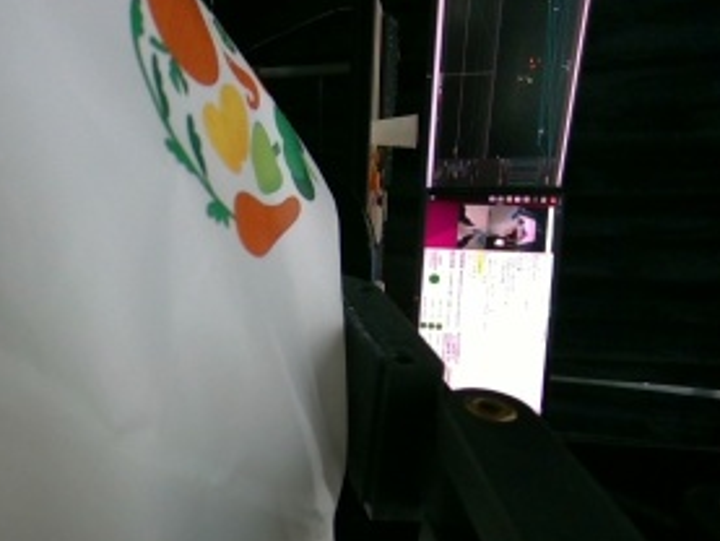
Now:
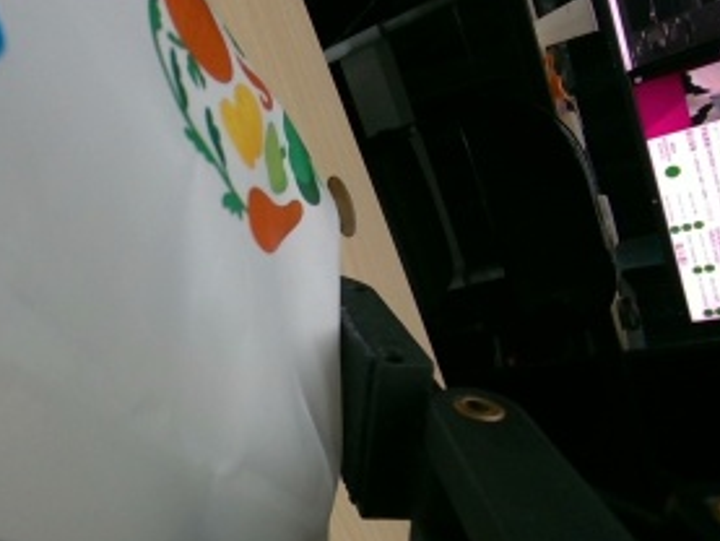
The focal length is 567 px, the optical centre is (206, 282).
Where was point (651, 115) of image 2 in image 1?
[432, 229]
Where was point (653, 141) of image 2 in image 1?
[428, 250]
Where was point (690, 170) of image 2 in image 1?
[445, 281]
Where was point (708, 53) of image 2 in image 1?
[481, 196]
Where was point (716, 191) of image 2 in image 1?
[456, 303]
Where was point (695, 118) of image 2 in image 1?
[459, 242]
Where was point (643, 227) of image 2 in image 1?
[403, 317]
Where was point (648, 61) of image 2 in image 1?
[443, 185]
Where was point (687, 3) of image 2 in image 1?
[478, 152]
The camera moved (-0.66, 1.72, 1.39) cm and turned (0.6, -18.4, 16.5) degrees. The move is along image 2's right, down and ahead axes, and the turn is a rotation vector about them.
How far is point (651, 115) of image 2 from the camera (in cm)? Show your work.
Match in image 1: (432, 229)
Lens distortion: small
With the camera's turn undone = (432, 229) rotated by (-0.6, 18.4, -16.5) degrees = (649, 120)
Shift in y = 120 − 115 = 5 px, too small to triangulate
Depth by eye ≈ 221.0 cm
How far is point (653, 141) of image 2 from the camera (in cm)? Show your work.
Match in image 1: (428, 250)
Lens distortion: small
With the camera's turn undone = (428, 250) rotated by (-0.6, 18.4, -16.5) degrees = (651, 146)
Shift in y = 146 − 141 = 5 px, too small to triangulate
Depth by eye ≈ 222.3 cm
